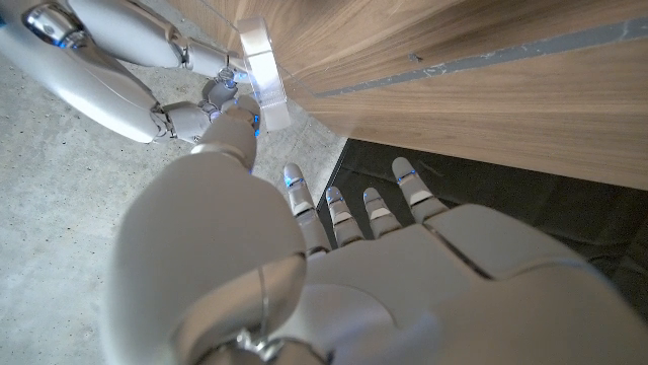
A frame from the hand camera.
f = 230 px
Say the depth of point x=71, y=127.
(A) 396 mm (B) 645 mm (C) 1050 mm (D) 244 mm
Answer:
B
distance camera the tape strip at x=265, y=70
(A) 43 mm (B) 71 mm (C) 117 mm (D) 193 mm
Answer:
D
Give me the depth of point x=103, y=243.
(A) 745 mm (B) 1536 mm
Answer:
A
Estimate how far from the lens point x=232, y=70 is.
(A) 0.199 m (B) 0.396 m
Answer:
A
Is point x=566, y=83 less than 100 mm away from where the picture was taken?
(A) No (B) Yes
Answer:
A
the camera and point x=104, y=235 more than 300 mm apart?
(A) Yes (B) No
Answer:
A
